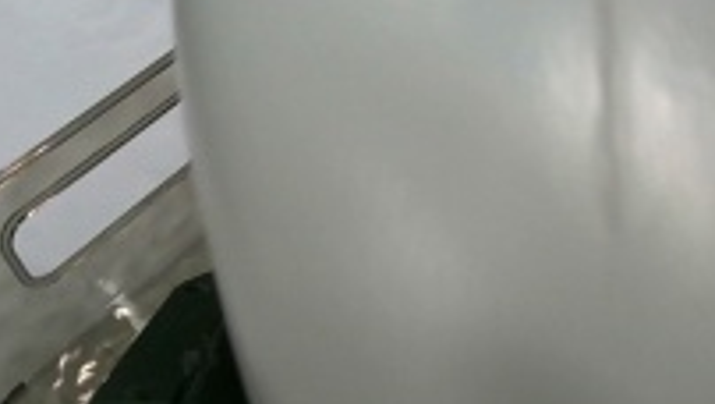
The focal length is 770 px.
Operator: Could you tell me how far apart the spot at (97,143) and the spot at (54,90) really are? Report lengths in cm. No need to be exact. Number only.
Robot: 14
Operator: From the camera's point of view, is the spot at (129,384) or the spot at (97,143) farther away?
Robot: spot at (97,143)
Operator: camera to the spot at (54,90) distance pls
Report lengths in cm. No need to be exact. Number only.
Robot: 35
